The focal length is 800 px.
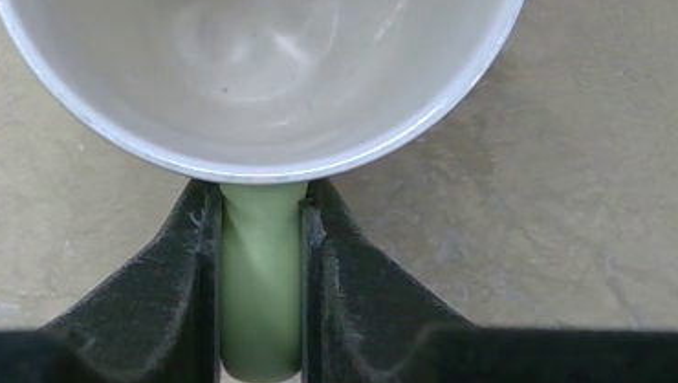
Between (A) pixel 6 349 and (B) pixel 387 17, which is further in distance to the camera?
(B) pixel 387 17

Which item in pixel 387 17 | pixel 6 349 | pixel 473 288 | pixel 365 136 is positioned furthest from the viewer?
pixel 473 288

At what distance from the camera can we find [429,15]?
0.454 feet

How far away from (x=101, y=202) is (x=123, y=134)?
0.112 m

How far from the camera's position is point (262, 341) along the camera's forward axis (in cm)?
13.1

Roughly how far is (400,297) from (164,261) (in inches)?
1.18

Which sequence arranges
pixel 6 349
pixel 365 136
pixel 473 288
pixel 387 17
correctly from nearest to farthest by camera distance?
1. pixel 6 349
2. pixel 365 136
3. pixel 387 17
4. pixel 473 288

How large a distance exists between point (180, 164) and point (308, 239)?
0.021m

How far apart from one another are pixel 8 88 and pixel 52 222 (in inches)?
1.51

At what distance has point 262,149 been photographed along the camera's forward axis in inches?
5.15

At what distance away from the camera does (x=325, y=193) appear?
13.1 cm

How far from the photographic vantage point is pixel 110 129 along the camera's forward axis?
107 millimetres

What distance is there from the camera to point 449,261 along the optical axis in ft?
0.757

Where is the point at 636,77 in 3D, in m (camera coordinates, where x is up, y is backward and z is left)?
(0.033, -0.236, -0.086)

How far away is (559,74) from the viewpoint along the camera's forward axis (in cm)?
23.2

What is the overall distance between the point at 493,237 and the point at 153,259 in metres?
0.147

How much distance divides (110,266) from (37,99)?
5.0cm

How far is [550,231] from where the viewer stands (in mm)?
235

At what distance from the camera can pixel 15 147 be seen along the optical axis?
0.209m

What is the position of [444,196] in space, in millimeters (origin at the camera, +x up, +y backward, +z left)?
(-1, -229, -29)

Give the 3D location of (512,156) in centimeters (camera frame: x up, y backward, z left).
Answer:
(1.0, -23.1, -4.9)

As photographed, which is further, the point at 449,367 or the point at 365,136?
the point at 365,136

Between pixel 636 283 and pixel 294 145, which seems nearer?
pixel 294 145
